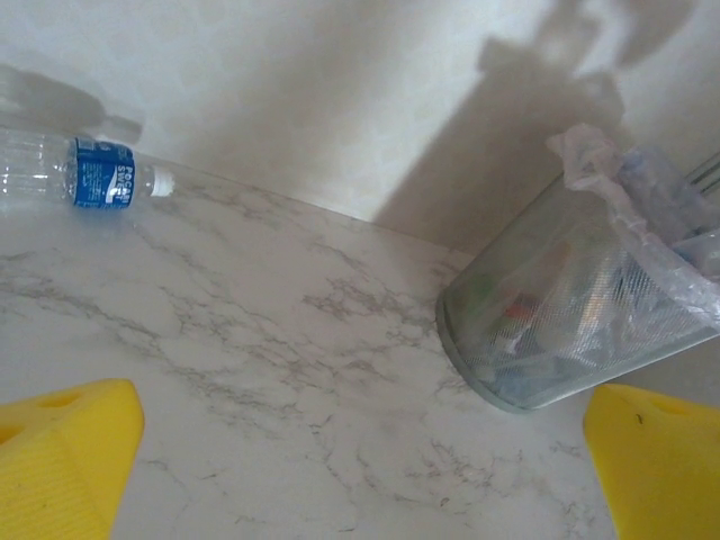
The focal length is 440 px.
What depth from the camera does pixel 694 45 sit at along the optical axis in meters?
0.52

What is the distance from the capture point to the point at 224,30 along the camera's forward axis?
41.9 centimetres

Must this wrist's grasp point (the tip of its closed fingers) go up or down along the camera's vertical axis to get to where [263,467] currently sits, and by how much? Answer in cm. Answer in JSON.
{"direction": "down", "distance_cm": 14.0}

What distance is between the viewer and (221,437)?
369 mm

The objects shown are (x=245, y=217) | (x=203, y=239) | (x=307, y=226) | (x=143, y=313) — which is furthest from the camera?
(x=307, y=226)

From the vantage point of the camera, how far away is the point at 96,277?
393 mm

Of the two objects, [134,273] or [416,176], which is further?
[416,176]

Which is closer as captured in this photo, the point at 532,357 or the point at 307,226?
the point at 532,357

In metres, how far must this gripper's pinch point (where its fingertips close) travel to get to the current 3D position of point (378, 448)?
0.38

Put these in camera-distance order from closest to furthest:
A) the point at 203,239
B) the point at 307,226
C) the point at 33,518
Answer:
the point at 33,518
the point at 203,239
the point at 307,226

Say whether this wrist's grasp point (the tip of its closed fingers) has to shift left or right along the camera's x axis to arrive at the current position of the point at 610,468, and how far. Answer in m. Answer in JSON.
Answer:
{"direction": "right", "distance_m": 0.049}

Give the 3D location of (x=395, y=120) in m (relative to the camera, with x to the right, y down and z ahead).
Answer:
(0.045, -0.179, 0.536)

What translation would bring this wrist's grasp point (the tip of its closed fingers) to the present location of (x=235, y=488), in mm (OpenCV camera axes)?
(-99, 147, 256)

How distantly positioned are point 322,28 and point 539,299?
36.3cm

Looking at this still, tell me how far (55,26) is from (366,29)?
0.28 metres

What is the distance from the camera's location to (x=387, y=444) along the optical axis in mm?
454

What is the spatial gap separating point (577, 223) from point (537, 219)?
60mm

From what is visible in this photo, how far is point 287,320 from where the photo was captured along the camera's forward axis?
0.48 m

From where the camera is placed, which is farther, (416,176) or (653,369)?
(653,369)

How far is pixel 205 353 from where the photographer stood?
40.7cm

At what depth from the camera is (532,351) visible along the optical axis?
510 mm

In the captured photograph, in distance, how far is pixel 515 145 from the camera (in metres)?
0.60

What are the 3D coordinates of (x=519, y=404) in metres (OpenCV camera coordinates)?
(0.211, 0.179, 0.576)

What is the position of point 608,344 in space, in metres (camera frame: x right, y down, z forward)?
(0.268, 0.082, 0.469)

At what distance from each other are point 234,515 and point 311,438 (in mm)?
96

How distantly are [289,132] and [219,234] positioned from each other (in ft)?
0.48

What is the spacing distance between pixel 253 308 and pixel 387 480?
0.718ft
